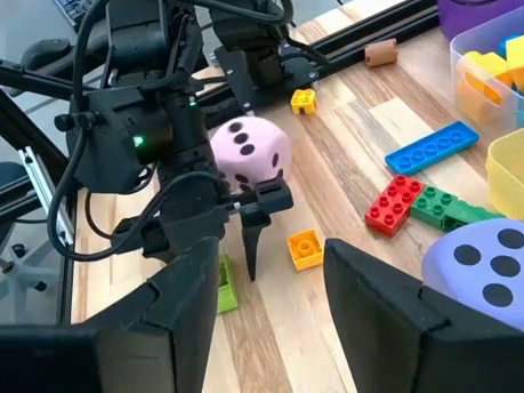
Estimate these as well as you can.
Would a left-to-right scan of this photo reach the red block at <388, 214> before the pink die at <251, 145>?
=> no
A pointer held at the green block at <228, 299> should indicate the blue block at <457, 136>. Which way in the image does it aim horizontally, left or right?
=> right
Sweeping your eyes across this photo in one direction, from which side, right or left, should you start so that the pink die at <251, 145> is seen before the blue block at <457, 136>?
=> left
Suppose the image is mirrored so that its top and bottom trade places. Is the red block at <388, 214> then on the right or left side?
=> right
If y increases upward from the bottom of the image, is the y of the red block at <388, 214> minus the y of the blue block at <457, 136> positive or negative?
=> negative
